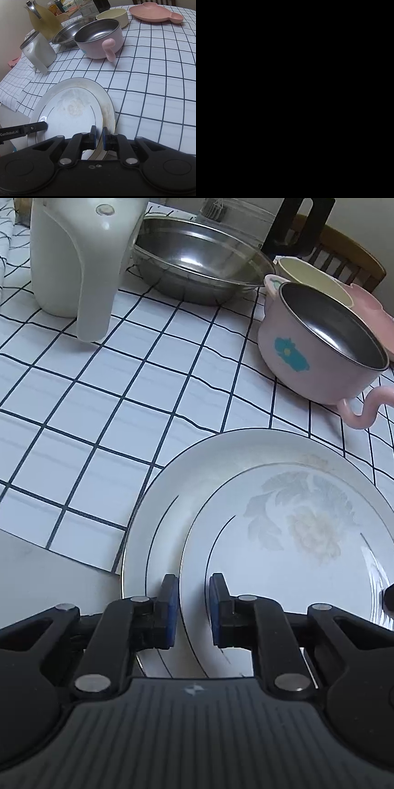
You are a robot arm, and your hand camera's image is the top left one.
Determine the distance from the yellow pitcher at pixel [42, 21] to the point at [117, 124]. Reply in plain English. Just about 23.3 in.
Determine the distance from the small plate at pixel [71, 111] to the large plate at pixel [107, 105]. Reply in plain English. Just about 2.9 in.
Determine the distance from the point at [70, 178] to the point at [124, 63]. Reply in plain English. Just about 9.9 in.
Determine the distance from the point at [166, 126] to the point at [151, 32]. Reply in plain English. Just about 11.2 in.
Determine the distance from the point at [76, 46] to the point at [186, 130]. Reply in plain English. Just about 16.1 in.
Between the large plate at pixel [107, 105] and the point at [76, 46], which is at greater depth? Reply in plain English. Probably the point at [76, 46].
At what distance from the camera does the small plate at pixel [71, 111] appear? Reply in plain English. Roughly 7.9 in from the viewpoint.
